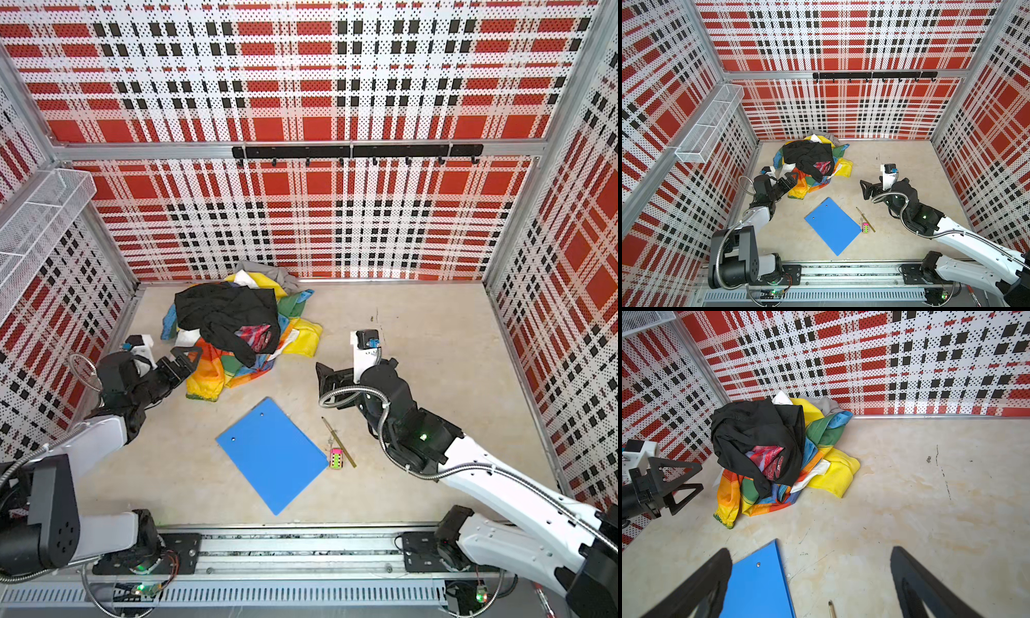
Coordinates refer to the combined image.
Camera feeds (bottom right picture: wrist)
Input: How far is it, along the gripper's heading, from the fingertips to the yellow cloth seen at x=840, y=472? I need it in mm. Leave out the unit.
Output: 286
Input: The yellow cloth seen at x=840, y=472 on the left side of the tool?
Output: no
